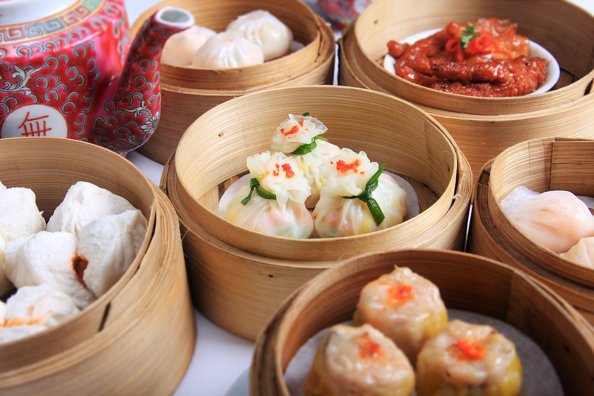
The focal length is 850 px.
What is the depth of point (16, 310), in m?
0.40
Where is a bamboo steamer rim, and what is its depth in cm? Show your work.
Location: (274, 240)
Edge pixels: (177, 185), (455, 185)
Apparent size = 455 - 177 = 278 px
Actual size: about 14.6 cm
Depth = focal length * actual size / apparent size = 850 * 14.6 / 278 = 44.6 cm
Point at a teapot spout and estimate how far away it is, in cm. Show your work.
Location: (138, 86)
Edge pixels: (111, 149), (172, 6)
Apparent size = sqrt((172 - 111)^2 + (149 - 6)^2) = 155 px
Actual size: about 8.8 cm
Depth = focal length * actual size / apparent size = 850 * 8.8 / 155 = 48.3 cm
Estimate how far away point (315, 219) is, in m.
0.49
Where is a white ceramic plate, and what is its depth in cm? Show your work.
Location: (533, 53)
Edge pixels: (386, 54), (558, 68)
Apparent size = sqrt((558 - 386)^2 + (68 - 54)^2) = 173 px
Actual size: about 12.1 cm
Depth = focal length * actual size / apparent size = 850 * 12.1 / 173 = 59.5 cm
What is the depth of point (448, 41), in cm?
59.8
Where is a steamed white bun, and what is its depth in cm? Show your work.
Location: (47, 264)
Edge pixels: (6, 244), (94, 296)
Apparent size = sqrt((94 - 6)^2 + (296 - 244)^2) = 102 px
Actual size: about 5.1 cm
Depth = focal length * actual size / apparent size = 850 * 5.1 / 102 = 42.5 cm
